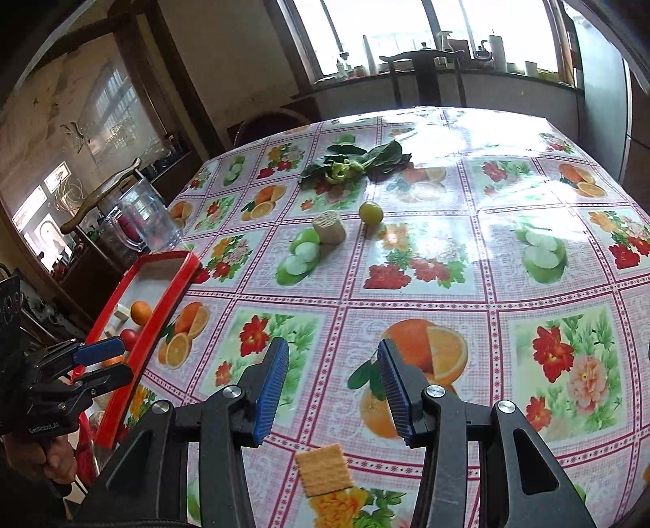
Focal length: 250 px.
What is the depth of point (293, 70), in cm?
119.1
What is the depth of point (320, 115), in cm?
140.7
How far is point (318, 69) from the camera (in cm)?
125.0
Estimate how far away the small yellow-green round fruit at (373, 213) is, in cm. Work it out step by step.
Real size ~ 2.7 cm
Endpoints: (358, 213), (383, 213)
Size in pixels = 383 - 358 = 25 px
Depth = focal length * real size / size in pixels = 250 * 2.7 / 25 = 27.0 cm
